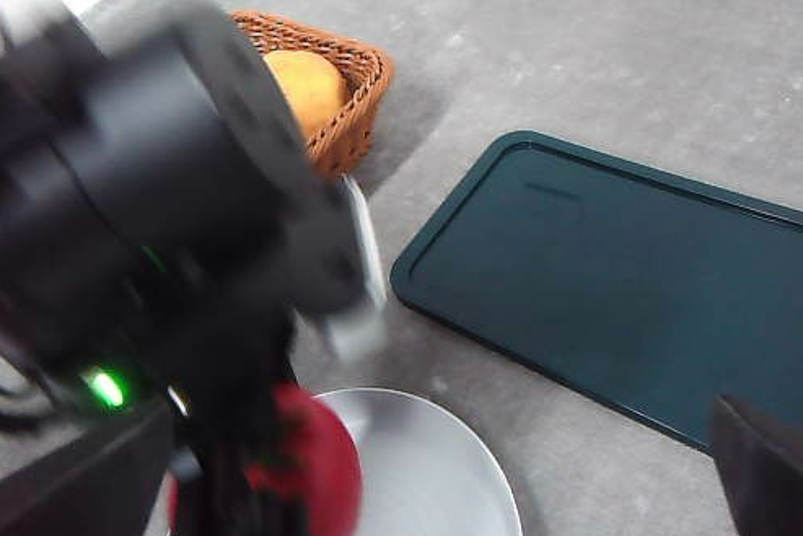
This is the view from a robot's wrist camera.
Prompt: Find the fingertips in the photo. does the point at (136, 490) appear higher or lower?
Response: lower

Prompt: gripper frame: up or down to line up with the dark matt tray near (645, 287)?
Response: down

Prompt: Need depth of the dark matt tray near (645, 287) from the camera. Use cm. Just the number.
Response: 42.6

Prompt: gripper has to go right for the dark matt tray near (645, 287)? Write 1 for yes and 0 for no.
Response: 1

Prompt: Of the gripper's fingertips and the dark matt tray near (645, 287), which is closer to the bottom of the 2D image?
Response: the gripper's fingertips

